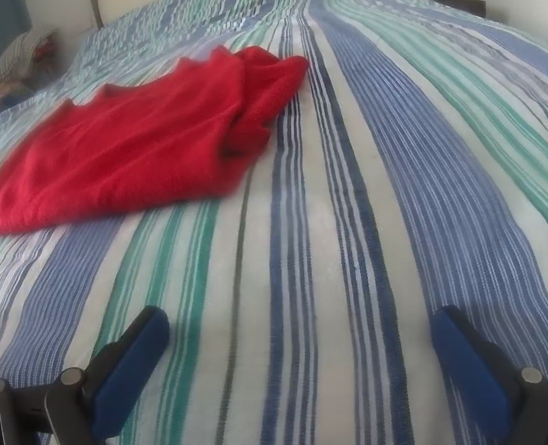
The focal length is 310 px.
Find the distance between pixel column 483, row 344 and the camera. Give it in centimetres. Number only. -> 6.8
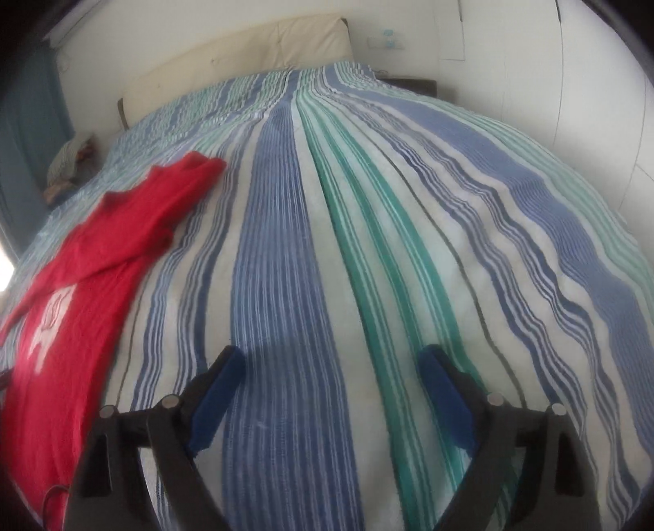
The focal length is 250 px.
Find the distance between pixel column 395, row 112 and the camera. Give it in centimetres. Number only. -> 29.6
